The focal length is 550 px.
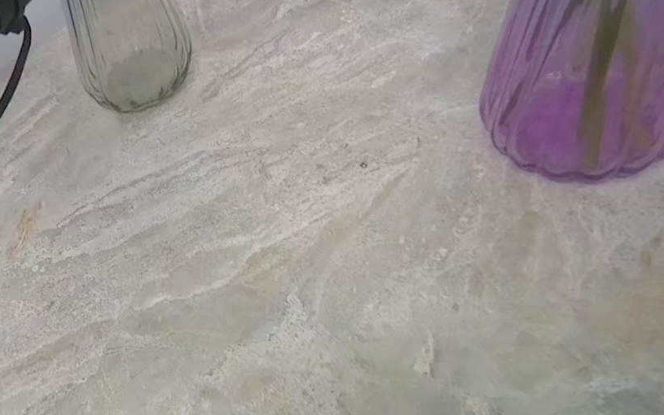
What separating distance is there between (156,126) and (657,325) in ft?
1.161

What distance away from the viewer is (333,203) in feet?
1.278

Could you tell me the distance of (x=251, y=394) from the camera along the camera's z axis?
1.012 feet

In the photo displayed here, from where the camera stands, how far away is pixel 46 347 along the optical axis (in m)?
0.337

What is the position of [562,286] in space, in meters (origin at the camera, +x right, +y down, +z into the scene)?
(0.114, 0.042, 0.339)

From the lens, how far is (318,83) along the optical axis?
1.534 ft

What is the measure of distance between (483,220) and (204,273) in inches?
6.77

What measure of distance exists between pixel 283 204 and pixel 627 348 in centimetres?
20.0

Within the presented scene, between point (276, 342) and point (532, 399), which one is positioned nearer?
point (532, 399)

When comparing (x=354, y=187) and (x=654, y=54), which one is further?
(x=354, y=187)

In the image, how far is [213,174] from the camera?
421 millimetres

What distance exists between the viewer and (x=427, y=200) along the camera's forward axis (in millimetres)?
384

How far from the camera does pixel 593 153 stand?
0.364m

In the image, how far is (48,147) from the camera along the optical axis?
46.7 centimetres

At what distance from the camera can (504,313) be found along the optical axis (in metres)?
0.331

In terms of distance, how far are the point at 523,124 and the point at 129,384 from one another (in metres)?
0.275

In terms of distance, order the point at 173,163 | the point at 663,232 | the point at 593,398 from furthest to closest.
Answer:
the point at 173,163, the point at 663,232, the point at 593,398

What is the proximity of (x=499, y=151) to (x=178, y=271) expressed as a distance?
0.215 m

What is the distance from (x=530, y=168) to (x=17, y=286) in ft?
1.169

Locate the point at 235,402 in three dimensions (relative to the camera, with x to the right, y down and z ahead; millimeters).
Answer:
(-55, 106, 306)

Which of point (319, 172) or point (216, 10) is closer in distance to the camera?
point (319, 172)

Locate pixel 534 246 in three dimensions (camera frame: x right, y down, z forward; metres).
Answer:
(0.105, 0.023, 0.356)

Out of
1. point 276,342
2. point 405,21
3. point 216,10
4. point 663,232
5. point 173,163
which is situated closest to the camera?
point 276,342
